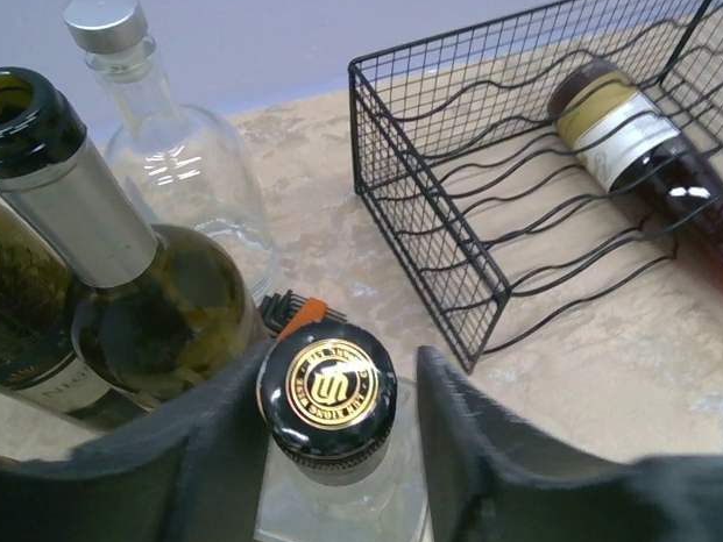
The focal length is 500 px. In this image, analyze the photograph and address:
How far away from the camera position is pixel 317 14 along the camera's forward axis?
0.477 meters

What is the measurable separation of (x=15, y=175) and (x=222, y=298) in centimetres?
9.7

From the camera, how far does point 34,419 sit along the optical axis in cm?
37.3

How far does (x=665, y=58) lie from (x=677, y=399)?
1.305ft

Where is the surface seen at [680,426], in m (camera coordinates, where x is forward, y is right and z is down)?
(0.367, 0.239, 0.116)

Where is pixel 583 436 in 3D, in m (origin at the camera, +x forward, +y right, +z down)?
(0.365, 0.164, 0.122)

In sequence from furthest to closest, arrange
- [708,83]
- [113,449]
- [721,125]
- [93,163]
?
[708,83] → [721,125] → [93,163] → [113,449]

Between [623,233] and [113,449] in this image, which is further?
[623,233]

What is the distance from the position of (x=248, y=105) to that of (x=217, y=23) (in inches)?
3.63

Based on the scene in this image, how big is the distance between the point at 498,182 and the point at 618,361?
0.192m

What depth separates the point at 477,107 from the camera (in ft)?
1.733

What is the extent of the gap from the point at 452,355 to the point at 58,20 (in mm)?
422

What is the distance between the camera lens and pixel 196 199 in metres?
0.308

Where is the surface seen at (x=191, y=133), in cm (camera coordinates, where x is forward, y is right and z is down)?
(29.5, -9.9, -8.1)

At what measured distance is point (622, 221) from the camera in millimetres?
455

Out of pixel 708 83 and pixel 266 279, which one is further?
pixel 708 83

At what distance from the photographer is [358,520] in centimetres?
33.3

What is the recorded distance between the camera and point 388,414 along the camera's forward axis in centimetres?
10.0

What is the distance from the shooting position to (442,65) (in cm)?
56.2

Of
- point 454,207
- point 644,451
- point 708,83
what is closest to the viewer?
point 454,207

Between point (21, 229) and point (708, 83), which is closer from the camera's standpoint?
point (21, 229)

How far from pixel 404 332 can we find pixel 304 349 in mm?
307

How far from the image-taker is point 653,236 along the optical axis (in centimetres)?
42.2
